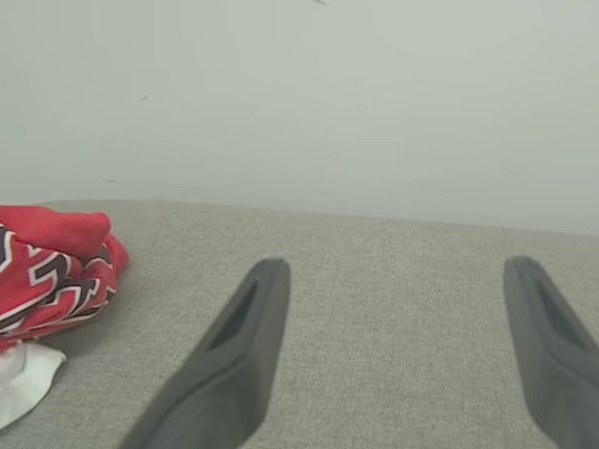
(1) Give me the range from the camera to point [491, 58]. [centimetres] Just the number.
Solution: 57
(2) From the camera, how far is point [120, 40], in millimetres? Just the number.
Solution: 666
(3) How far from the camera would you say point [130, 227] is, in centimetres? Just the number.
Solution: 47
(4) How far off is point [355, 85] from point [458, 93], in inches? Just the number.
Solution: 5
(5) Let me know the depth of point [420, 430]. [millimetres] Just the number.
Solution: 253
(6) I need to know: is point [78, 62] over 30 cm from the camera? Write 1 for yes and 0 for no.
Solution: 1
